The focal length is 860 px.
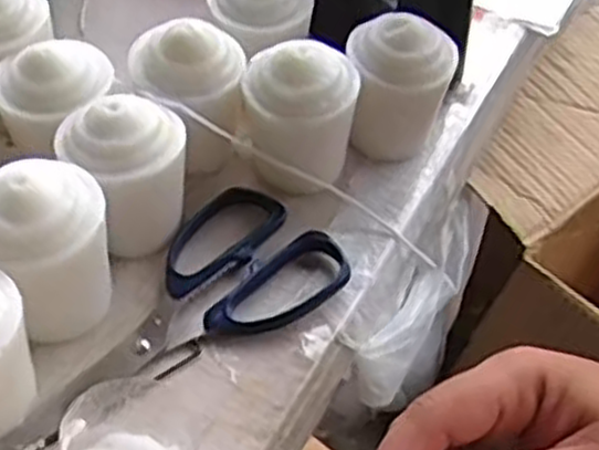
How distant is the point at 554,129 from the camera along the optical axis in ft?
2.158

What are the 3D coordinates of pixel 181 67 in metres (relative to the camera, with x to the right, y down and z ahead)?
(-0.056, -0.074, 0.419)

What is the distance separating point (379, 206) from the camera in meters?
0.449

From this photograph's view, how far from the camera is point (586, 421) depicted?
0.880ft

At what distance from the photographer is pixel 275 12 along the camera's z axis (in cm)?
46.6

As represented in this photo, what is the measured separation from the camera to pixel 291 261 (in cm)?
42.1

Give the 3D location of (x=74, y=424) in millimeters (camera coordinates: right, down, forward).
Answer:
(-79, 70, 297)

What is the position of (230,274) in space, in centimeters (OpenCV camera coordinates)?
(-3.3, 2.5, 41.6)

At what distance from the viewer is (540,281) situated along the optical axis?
1.854ft

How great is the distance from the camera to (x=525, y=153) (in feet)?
2.081

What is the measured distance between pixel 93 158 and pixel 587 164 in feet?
1.328

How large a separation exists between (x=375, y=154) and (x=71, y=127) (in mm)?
166

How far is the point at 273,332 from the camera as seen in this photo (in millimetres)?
394

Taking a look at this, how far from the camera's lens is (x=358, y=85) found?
42.8cm

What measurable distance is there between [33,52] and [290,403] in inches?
8.12

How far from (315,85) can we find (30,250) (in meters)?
0.153

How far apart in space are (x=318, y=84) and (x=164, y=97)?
0.074 m

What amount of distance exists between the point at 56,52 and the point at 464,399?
26.5 centimetres
